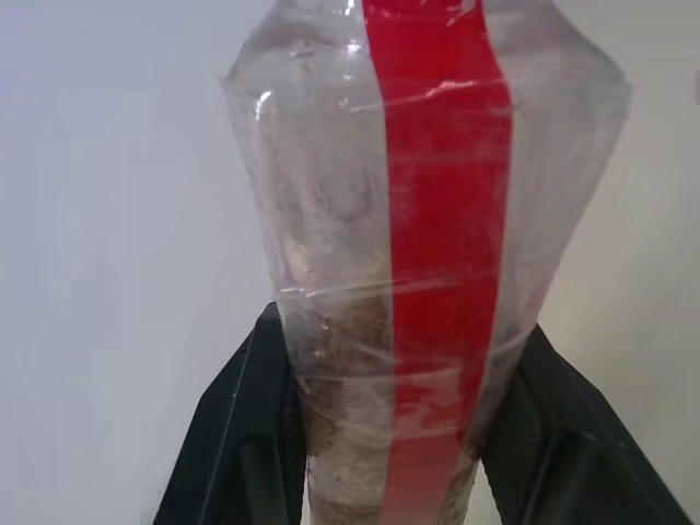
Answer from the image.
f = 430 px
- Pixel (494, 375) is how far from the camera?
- About 6.4cm
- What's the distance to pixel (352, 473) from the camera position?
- About 7.0cm
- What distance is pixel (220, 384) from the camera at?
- About 6.3cm
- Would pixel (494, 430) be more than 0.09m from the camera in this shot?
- No
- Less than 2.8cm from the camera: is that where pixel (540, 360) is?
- No
